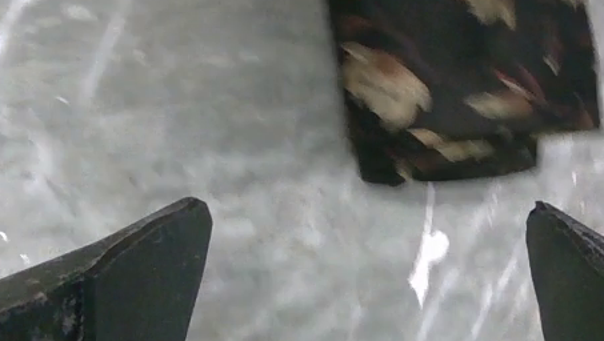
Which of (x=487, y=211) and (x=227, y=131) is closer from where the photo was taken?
(x=227, y=131)

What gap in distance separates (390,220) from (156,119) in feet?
0.348

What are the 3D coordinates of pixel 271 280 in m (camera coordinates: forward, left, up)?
(0.243, 0.011, -0.045)

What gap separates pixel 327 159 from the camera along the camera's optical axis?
0.791 ft

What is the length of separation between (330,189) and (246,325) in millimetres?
65

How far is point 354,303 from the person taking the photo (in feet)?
0.839

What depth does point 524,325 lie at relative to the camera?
0.938ft

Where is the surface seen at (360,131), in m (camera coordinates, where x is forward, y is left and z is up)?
(0.203, -0.021, 0.014)

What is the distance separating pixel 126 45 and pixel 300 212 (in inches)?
3.61

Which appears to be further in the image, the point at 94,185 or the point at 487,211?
the point at 487,211

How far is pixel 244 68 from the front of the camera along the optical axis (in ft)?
0.741

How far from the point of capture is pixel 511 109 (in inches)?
7.29

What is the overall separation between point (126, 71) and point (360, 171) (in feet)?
0.304

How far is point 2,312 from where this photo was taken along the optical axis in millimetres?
83

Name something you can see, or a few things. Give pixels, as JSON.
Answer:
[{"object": "rolled tie", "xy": [458, 47]}]

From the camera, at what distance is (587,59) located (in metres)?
0.197

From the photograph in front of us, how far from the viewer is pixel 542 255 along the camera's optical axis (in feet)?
0.420
